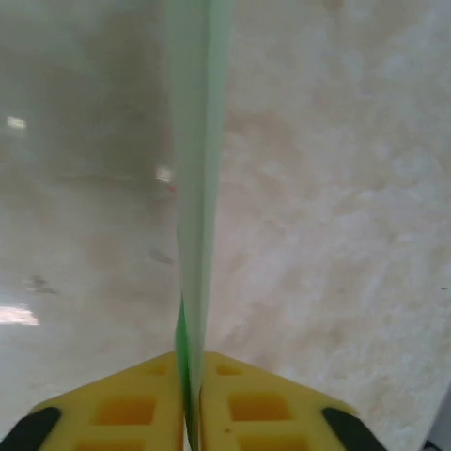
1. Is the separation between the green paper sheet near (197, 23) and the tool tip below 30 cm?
Yes
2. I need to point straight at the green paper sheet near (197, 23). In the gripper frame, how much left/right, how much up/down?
0.3 cm to the right, then 8.3 cm up
